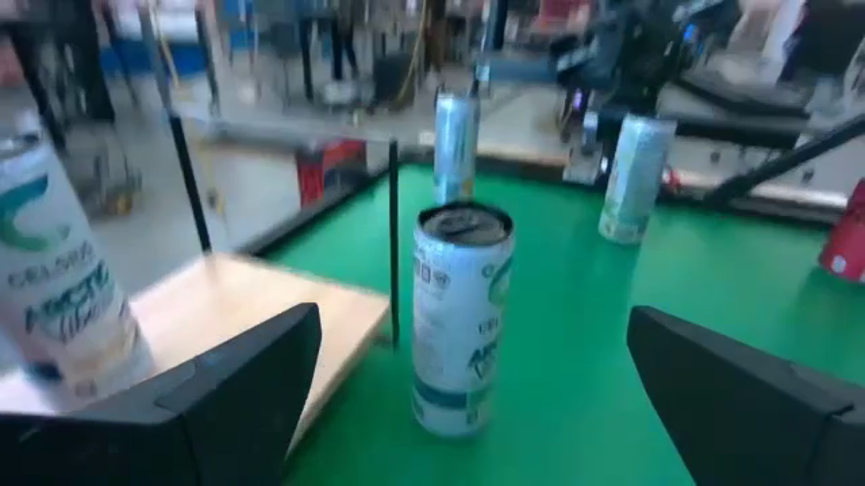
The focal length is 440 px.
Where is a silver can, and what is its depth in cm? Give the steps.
Pixel: (464, 231)
Edge pixels: (414, 317), (502, 321)
Apparent span = √((502 − 414)² + (321 − 317)²) = 88 px
True span ≈ 5.2 cm
Depth = focal length × true span / apparent span = 440 × 5.2 / 88 = 26.0 cm
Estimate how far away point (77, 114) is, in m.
3.07
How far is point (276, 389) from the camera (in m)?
0.08
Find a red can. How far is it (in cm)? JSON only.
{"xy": [842, 257], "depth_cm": 47.9}
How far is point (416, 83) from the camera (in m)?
4.67
